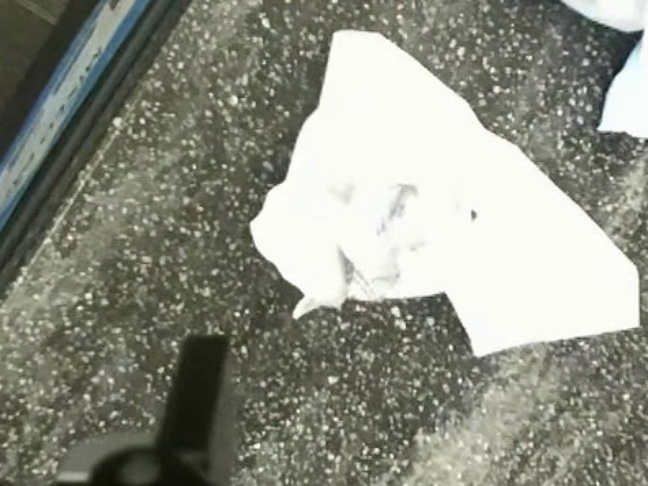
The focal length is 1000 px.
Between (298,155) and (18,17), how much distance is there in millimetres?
887

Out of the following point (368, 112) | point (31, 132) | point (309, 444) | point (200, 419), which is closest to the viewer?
point (200, 419)

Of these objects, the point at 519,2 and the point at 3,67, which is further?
the point at 3,67

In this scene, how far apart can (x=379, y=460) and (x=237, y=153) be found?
0.157 m

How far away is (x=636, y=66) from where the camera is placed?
15.39 inches

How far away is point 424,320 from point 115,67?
20.5cm

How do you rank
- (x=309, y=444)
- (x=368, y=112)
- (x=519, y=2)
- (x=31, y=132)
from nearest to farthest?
(x=368, y=112) → (x=519, y=2) → (x=309, y=444) → (x=31, y=132)

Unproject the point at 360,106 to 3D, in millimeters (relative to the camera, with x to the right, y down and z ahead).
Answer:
(13, -49, 359)

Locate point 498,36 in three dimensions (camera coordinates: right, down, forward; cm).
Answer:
(6.9, -8.1, 39.2)

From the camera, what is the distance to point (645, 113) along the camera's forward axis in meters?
0.388

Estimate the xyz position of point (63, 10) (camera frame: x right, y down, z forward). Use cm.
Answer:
(-29.8, -26.6, 113.7)

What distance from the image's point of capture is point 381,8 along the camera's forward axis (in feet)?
1.239

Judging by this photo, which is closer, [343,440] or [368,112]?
[368,112]

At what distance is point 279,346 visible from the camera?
415 mm

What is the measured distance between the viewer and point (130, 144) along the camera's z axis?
372 mm

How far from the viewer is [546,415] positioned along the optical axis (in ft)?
1.510

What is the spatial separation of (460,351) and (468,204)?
8.8 centimetres

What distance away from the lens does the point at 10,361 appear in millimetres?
389

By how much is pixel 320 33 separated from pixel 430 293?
11.3 cm

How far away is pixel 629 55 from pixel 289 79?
0.142 m

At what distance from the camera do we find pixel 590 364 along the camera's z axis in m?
0.456

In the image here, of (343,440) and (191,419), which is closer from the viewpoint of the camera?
(191,419)

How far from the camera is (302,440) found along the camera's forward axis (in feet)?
1.422
